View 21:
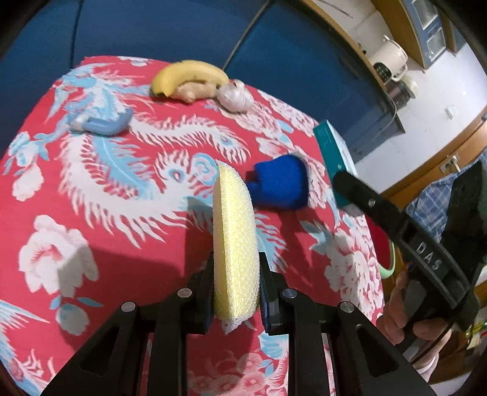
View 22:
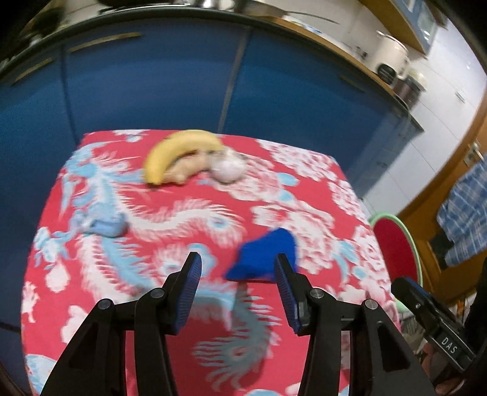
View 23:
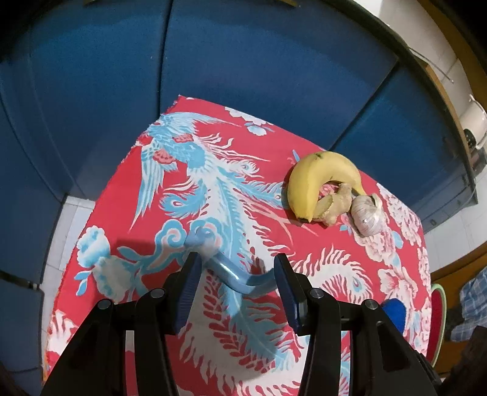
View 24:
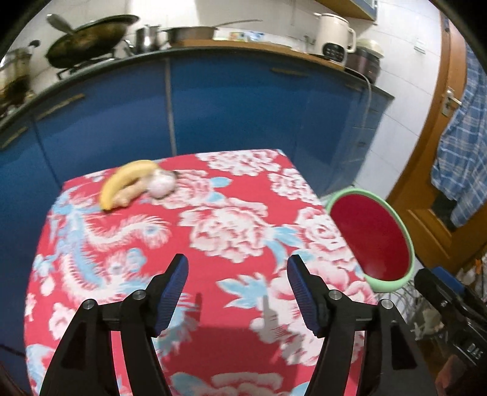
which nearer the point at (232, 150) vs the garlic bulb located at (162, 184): the garlic bulb located at (162, 184)
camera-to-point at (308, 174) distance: 885 millimetres
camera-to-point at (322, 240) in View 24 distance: 266 millimetres
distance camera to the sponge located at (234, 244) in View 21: 83 millimetres
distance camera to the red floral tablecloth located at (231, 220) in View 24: 284 millimetres
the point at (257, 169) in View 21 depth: 181 millimetres
